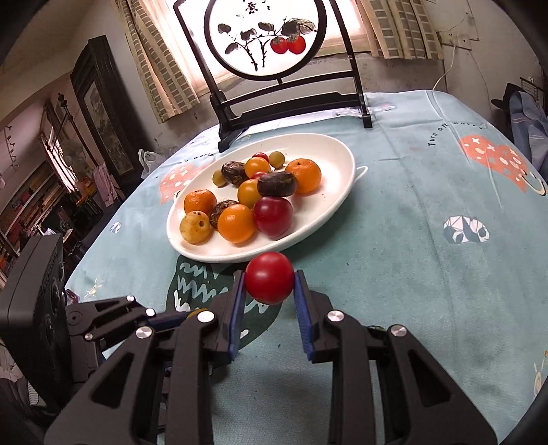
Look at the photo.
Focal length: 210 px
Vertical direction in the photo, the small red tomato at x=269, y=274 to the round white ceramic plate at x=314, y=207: up.
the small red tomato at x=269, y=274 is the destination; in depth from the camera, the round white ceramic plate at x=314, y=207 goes closer
